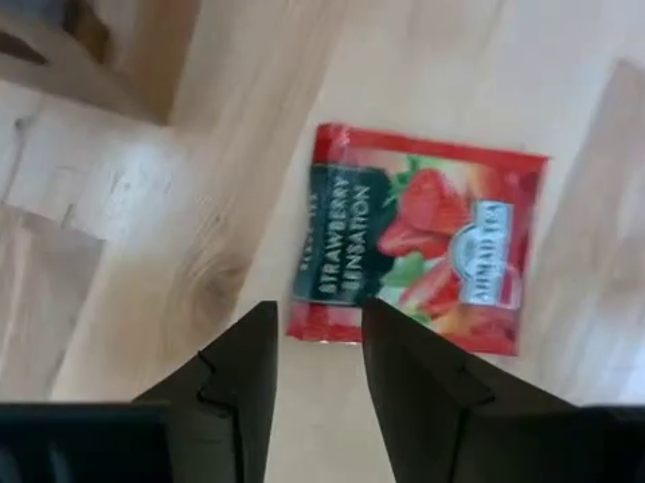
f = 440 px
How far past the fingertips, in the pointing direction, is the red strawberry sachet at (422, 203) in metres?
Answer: 0.036 m forward.
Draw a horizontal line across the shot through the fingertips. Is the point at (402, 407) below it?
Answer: Yes.
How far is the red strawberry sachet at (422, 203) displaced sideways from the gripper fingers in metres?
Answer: Just about 0.033 m to the right.
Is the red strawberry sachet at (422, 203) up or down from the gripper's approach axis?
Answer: It's up.
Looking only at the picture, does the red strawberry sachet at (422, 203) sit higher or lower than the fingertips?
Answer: In the picture, the red strawberry sachet at (422, 203) appears higher than the fingertips.
